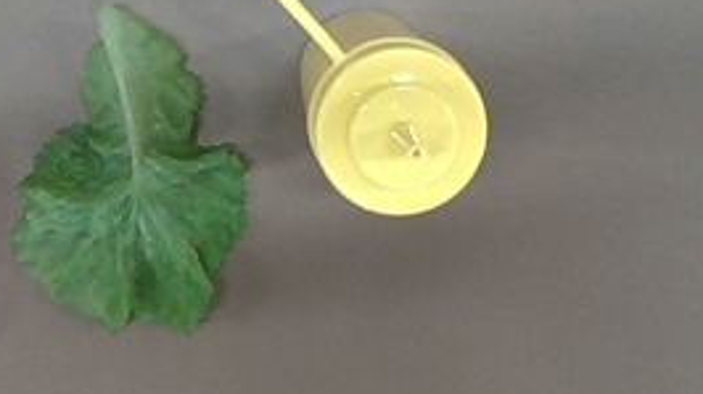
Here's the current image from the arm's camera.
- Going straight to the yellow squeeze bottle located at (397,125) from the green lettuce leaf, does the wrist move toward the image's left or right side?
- Right
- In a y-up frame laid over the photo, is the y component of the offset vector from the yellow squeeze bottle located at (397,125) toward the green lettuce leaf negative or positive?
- Negative
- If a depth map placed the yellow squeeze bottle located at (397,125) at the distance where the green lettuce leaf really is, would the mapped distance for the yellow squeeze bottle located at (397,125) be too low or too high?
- Too high
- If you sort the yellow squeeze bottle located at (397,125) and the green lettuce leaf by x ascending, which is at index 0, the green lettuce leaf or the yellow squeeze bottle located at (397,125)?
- The green lettuce leaf
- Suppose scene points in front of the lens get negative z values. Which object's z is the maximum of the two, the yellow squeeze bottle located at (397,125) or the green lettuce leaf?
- The yellow squeeze bottle
